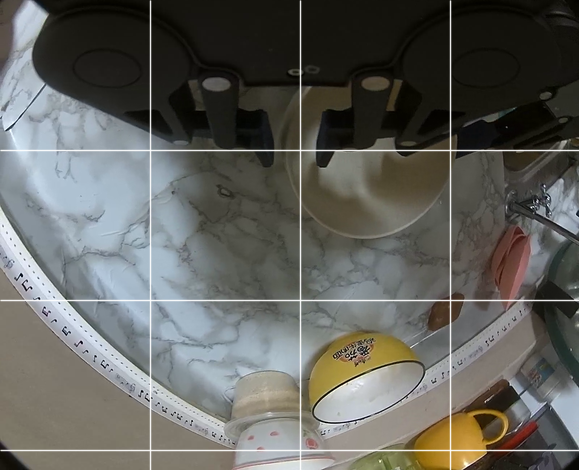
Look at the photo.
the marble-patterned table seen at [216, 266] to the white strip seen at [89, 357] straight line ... 0.143 meters
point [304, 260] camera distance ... 0.232 meters
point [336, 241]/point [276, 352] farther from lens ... point [276, 352]
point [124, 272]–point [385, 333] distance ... 0.298 meters
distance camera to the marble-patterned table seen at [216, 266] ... 0.218 meters
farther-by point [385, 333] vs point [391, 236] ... 0.064 meters
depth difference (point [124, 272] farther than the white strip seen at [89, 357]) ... 0.048 meters
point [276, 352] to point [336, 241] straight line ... 0.150 meters
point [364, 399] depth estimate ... 0.281 meters
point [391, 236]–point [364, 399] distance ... 0.214 meters
